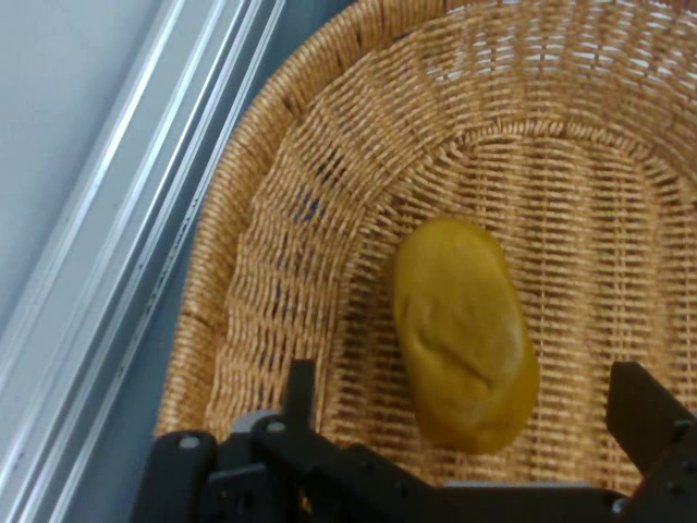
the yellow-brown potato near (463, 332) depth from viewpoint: 23.4 centimeters.
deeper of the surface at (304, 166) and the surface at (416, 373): The surface at (304, 166).
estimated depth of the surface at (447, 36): 29.1 centimeters.
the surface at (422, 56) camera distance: 29.5 centimeters.
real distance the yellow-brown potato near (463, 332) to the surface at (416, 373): 2.2 centimeters.
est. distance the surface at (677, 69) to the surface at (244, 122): 18.6 centimeters.
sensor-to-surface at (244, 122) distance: 25.9 centimeters.
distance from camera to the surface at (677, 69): 28.5 centimeters.
